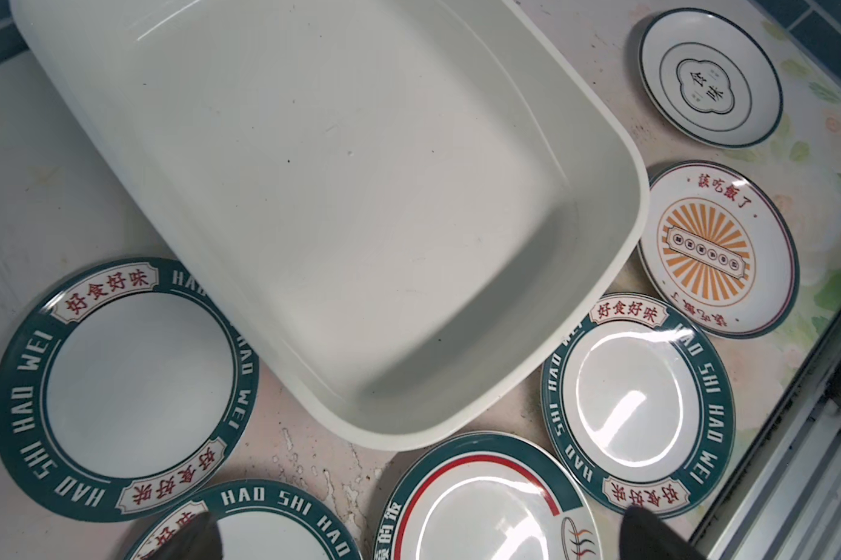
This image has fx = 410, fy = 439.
Input: After exchanging the two side halves of this picture, would the left half contain the glossy round ringed plate at (125,387)?
Output: no
Input: Is a rightward sweep from the image centre the one that risks meeting the glossy round ringed plate at (125,387)?
Output: no
